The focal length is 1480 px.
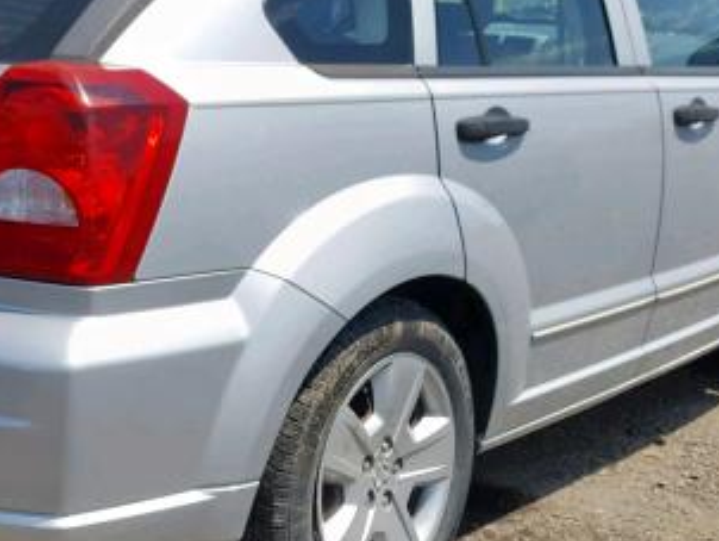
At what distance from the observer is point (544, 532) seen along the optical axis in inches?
163

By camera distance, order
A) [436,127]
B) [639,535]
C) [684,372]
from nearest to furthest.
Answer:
[436,127], [639,535], [684,372]

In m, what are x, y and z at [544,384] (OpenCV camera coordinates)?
(0.47, 0.29, 3.83)

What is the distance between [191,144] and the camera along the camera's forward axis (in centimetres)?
269

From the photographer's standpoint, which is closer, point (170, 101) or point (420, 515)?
point (170, 101)

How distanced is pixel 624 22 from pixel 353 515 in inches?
65.3

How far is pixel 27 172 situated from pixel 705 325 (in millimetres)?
2620

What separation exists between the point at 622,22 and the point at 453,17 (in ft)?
2.57

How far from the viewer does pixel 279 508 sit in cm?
297

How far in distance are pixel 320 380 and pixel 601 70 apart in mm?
1381

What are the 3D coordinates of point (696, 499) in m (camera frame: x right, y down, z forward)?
(1.00, 0.68, 4.50)

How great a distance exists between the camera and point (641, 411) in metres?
5.33

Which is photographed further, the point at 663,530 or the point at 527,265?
the point at 663,530

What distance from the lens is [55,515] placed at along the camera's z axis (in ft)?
8.65

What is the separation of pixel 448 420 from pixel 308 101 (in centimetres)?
90

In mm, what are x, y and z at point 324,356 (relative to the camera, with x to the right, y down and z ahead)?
(-71, 175, 3027)

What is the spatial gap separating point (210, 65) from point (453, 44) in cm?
84

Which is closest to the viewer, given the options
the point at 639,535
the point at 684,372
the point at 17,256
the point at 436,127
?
the point at 17,256

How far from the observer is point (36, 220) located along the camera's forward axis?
2.59 meters

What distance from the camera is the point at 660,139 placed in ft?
13.5

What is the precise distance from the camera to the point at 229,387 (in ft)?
9.06

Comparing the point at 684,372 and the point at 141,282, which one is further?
the point at 684,372

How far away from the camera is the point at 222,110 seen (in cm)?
275
